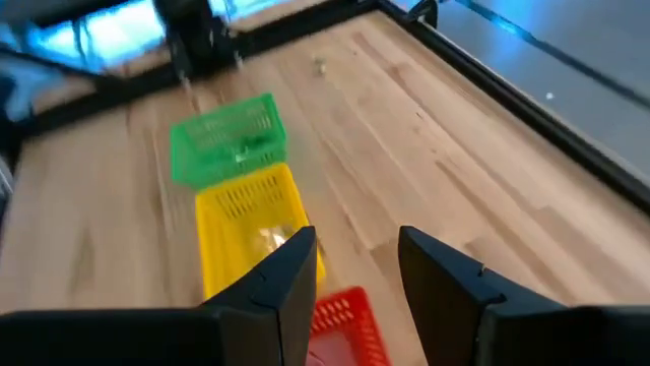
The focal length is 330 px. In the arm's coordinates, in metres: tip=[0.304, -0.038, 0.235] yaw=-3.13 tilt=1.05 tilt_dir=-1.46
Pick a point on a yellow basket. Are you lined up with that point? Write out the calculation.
Yellow basket: at (251, 204)
Spot straight below the gripper: below the picture
Error right in the picture ≈ -0.150 m
Error up in the picture ≈ 0.181 m
Picture right, in the arm's axes = (cos(yaw), sin(yaw)) = (cos(-3.13), sin(-3.13)) = (-1.000, -0.012)
Picture up, in the arm's axes = (-sin(yaw), cos(yaw)) = (0.012, -1.000)
Move = error right · picture right + error up · picture up = -0.150 · (-1.000, -0.012) + 0.181 · (0.012, -1.000) = (0.152, -0.179) m
Goal = tip + move = (0.304, -0.038) + (0.152, -0.179) = (0.456, -0.217) m
Length of the move = √(0.152² + (-0.179)²) = 0.235 m
Lined up (within 0.02 m)? 0.235 ≥ 0.02, so no
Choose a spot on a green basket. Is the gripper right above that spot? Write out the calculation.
Green basket: at (229, 142)
Spot straight below the gripper: below the picture
Error right in the picture ≈ -0.207 m
Error up in the picture ≈ 0.302 m
Picture right, in the arm's axes = (cos(yaw), sin(yaw)) = (cos(-3.13), sin(-3.13)) = (-1.000, -0.012)
Picture up, in the arm's axes = (-sin(yaw), cos(yaw)) = (0.012, -1.000)
Move = error right · picture right + error up · picture up = -0.207 · (-1.000, -0.012) + 0.302 · (0.012, -1.000) = (0.211, -0.300) m
Goal = tip + move = (0.304, -0.038) + (0.211, -0.300) = (0.515, -0.338) m
Length of the move = √(0.211² + (-0.300)²) = 0.367 m
Lined up (within 0.02 m)? 0.367 ≥ 0.02, so no
